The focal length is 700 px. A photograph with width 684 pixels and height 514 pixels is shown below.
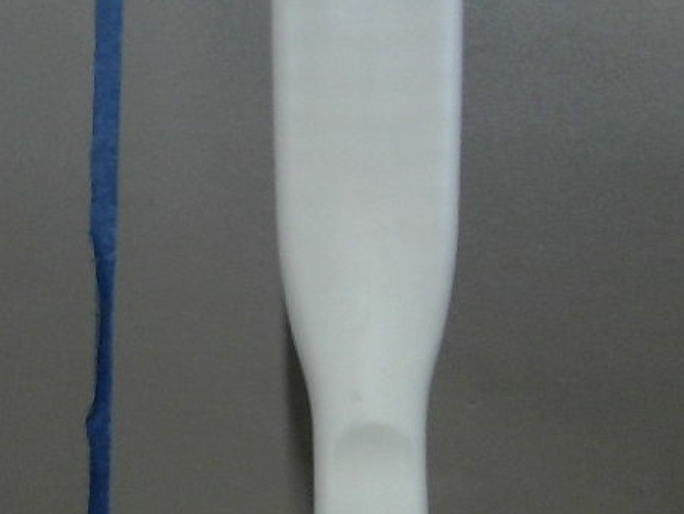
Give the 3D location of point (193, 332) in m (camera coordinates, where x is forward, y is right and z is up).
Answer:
(0.232, -0.049, -0.025)

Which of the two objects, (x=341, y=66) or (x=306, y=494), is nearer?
(x=341, y=66)

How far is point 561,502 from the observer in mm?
219

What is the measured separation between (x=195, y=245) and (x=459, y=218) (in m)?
0.09

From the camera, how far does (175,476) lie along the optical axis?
0.23m

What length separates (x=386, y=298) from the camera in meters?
0.15

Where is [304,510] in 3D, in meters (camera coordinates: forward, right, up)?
(0.227, -0.012, -0.083)

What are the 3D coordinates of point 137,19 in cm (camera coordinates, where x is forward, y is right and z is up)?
(23.5, -6.8, 8.0)

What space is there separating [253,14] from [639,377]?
167mm

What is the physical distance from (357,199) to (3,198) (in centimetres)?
14.7

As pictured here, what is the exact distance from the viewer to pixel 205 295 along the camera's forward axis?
231mm

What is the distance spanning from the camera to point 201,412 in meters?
0.23

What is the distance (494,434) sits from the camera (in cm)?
22.2

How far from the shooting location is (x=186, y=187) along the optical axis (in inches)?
9.16

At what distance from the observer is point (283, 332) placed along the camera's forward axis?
228 mm

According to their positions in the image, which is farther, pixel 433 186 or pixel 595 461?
pixel 595 461

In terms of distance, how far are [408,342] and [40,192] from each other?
15.0cm

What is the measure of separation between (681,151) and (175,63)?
0.529 ft

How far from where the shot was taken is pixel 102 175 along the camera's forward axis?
0.24m

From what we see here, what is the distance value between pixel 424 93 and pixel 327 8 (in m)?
0.03

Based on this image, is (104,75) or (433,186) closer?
(433,186)
